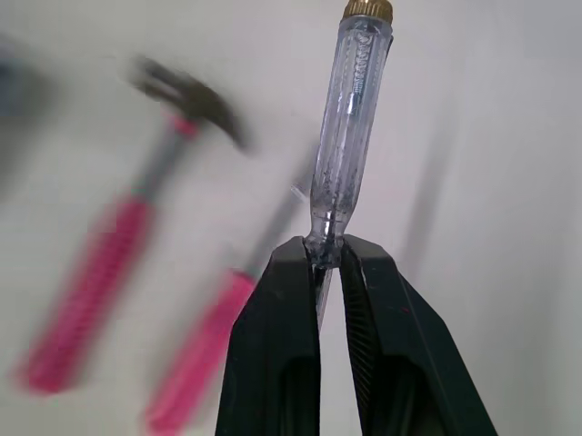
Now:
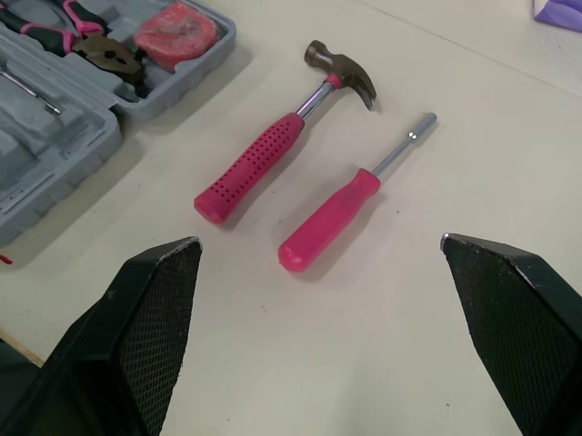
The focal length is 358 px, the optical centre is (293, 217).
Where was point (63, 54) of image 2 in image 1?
out of view
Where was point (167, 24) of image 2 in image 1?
out of view
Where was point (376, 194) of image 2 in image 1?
hidden
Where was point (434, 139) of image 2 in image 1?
hidden
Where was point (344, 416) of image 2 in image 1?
out of view
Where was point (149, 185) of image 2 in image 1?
out of view
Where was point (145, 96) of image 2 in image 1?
out of view
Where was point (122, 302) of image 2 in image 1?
on the gripper
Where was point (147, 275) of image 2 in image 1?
on the gripper
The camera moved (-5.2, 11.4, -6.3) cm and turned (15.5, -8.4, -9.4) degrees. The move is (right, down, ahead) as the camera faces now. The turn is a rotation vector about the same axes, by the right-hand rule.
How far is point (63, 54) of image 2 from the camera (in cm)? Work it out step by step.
Same point in image 1: out of view, so can't triangulate
Depth ≈ 26.7 cm
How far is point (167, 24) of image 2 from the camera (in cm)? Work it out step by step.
Same point in image 1: out of view, so can't triangulate
Depth ≈ 27.5 cm
